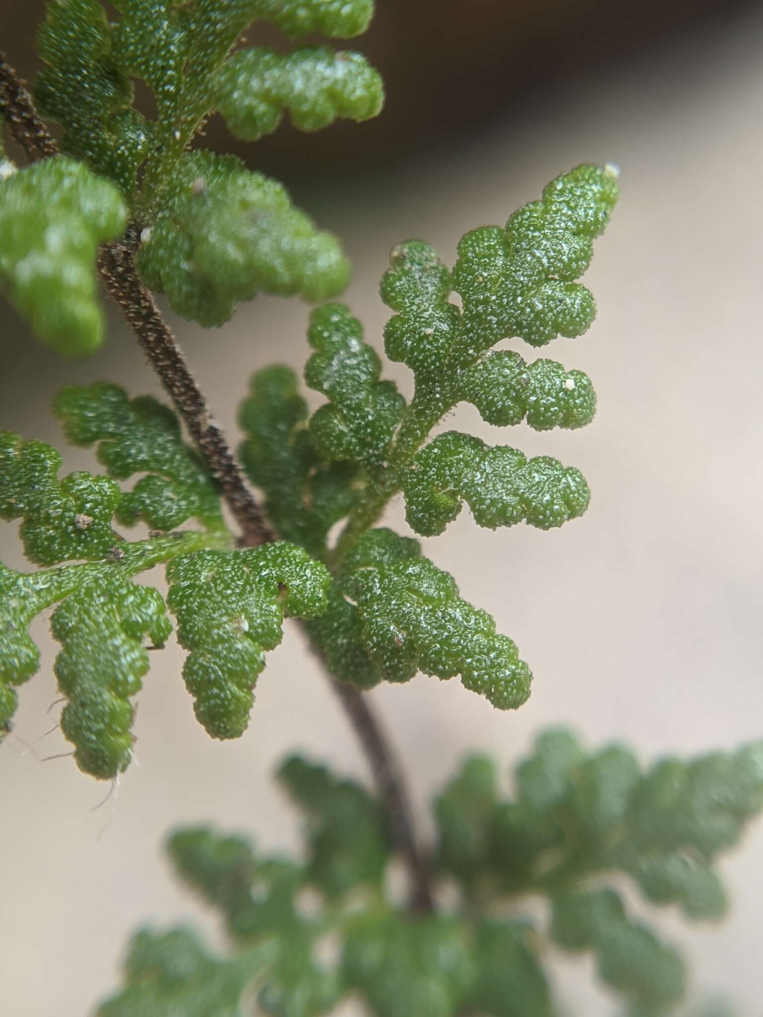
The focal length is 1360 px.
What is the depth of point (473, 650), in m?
0.030
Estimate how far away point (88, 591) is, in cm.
3.0
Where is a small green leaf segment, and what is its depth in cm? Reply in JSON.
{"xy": [451, 467], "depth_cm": 3.1}
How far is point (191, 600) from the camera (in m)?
0.030
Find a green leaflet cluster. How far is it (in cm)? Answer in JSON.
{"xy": [413, 624], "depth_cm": 3.1}
